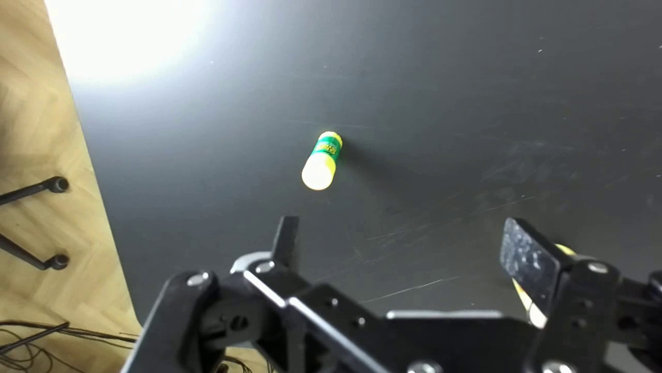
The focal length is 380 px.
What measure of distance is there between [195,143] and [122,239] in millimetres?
216

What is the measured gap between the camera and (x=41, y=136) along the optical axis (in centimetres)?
146.6

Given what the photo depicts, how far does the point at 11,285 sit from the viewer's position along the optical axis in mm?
1797

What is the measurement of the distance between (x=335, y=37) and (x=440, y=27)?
0.118 meters

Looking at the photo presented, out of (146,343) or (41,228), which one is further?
(41,228)

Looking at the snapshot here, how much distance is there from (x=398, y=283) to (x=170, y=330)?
50.8cm

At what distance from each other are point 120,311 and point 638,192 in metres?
1.982

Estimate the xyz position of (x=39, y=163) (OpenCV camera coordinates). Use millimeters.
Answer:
(-1171, -99, 1514)

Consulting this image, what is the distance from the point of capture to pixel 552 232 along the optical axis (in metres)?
0.504

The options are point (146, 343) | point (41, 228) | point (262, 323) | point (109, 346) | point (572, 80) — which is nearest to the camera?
point (146, 343)

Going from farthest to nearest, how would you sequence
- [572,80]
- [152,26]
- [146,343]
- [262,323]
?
[152,26] → [572,80] → [262,323] → [146,343]

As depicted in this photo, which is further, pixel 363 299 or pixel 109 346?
pixel 109 346

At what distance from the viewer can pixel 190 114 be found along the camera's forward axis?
0.496 m

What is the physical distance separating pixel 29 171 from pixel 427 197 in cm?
170.0

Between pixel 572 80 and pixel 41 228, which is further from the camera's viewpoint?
pixel 41 228

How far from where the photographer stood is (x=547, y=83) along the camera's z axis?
0.430 metres

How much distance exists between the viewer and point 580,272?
11.5cm

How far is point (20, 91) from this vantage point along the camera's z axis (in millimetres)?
1403

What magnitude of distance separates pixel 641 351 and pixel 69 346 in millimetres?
2393

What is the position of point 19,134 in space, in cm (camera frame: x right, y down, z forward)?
(-121.5, -20.7, 147.5)

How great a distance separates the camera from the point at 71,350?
1.913 metres

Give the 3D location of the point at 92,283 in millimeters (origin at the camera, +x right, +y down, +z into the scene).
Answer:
(-1094, 434, 1730)

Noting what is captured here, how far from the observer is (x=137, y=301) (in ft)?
2.111
